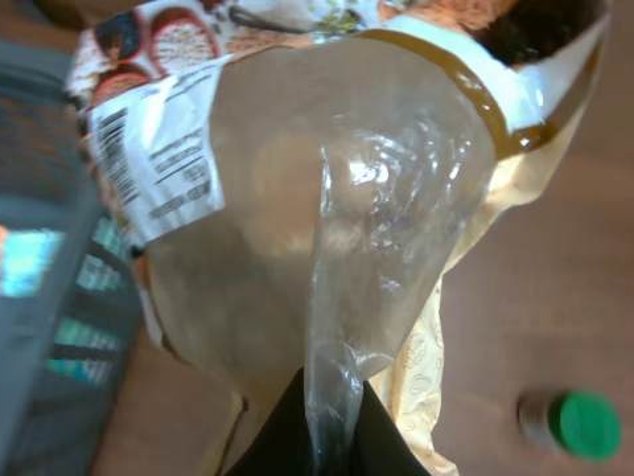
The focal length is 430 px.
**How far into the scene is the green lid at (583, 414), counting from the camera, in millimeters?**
It's roughly 437 mm from the lens.

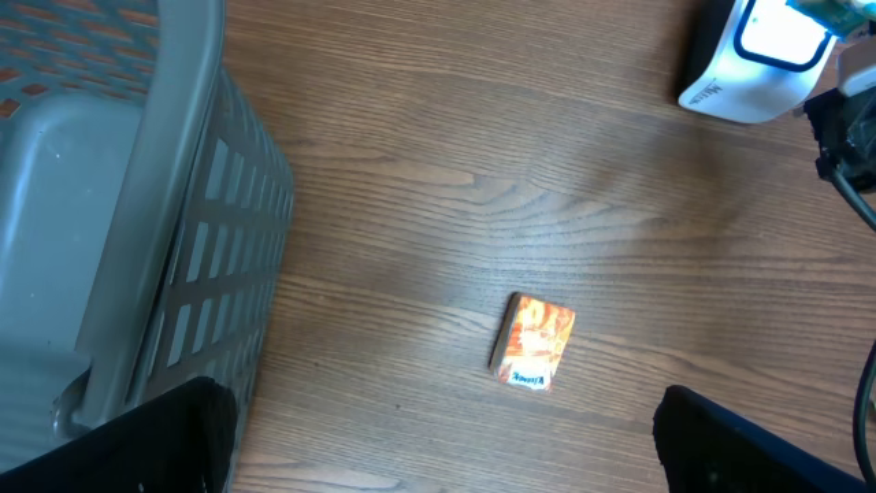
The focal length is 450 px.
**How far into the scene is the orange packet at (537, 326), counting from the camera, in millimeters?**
It's roughly 377 mm from the lens.

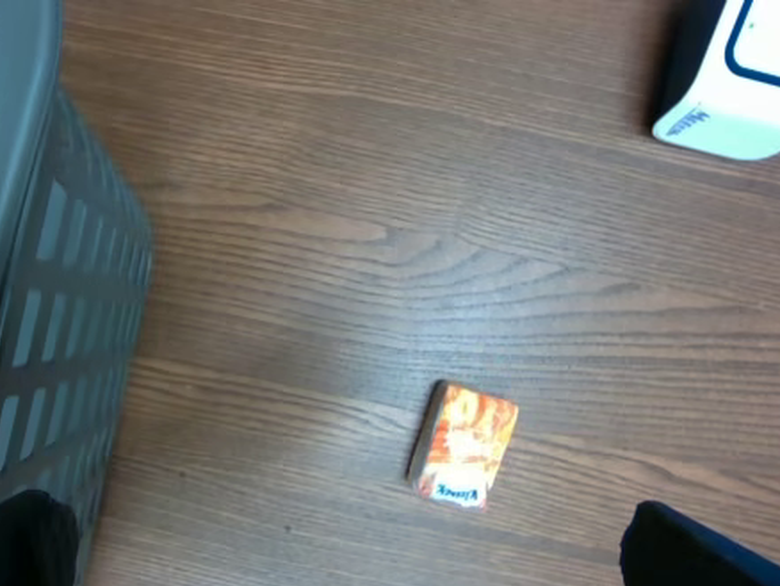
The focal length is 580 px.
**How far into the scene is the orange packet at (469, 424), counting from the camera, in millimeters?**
It's roughly 378 mm from the lens.

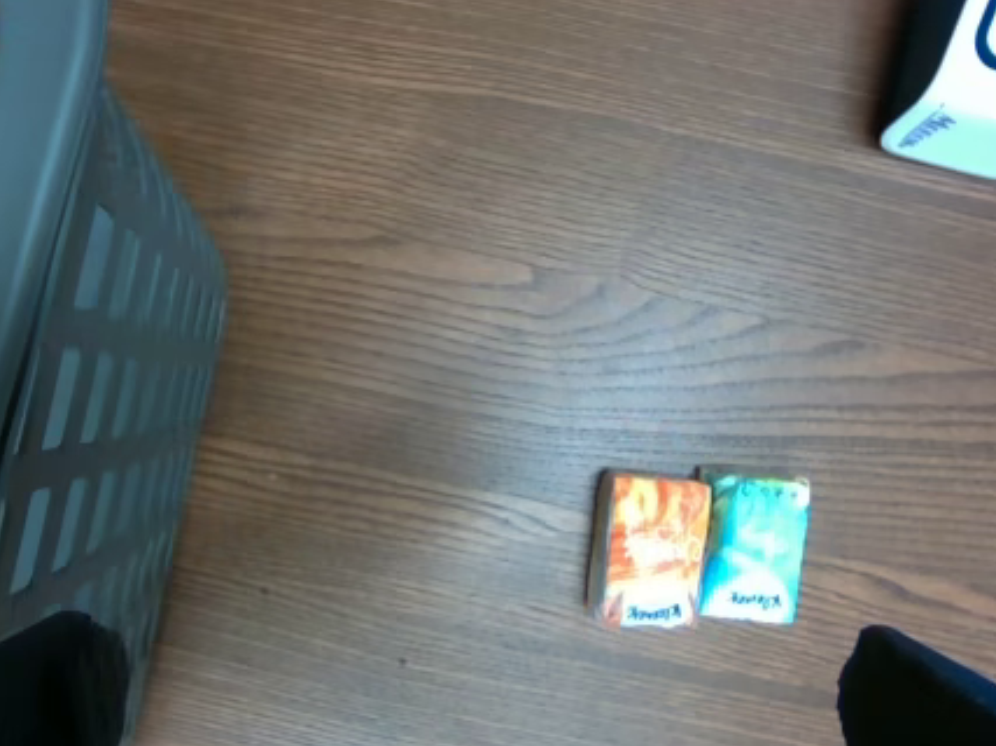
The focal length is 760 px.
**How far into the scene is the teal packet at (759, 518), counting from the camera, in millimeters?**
It's roughly 377 mm from the lens.

